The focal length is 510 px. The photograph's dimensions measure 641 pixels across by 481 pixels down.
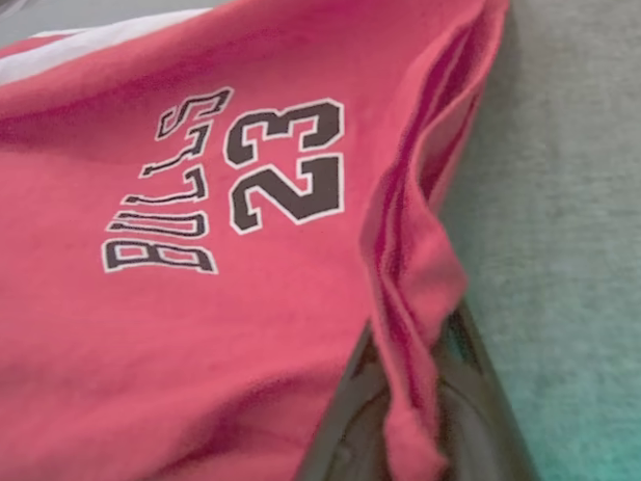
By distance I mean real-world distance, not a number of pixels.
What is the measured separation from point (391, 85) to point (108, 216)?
8.7 centimetres

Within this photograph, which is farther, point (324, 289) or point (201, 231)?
point (201, 231)

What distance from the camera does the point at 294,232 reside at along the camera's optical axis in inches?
4.80

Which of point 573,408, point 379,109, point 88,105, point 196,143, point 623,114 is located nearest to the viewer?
point 573,408

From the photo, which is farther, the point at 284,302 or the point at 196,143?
the point at 196,143

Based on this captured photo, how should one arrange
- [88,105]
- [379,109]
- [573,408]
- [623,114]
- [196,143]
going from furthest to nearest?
[88,105], [196,143], [379,109], [623,114], [573,408]

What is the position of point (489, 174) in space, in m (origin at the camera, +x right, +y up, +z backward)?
(0.037, 0.015, -0.110)

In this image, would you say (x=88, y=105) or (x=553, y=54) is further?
(x=88, y=105)

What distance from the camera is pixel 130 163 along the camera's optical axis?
0.169 meters

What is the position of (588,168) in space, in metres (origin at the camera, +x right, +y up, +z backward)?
(0.056, 0.015, -0.100)

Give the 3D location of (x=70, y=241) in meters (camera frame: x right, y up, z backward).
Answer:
(-0.068, -0.001, -0.155)

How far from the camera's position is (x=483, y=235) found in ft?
0.334

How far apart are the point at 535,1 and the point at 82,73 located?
0.142m

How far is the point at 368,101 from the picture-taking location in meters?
0.135

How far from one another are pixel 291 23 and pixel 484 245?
0.089m

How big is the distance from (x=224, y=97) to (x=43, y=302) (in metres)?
0.074

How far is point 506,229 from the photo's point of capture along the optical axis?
100 millimetres

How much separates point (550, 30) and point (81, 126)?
14.9cm

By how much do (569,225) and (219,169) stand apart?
0.306 ft

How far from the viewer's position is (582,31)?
123mm

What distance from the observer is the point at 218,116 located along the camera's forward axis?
0.158 meters

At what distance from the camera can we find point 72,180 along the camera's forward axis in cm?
17.4

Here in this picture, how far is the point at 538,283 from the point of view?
9.1cm
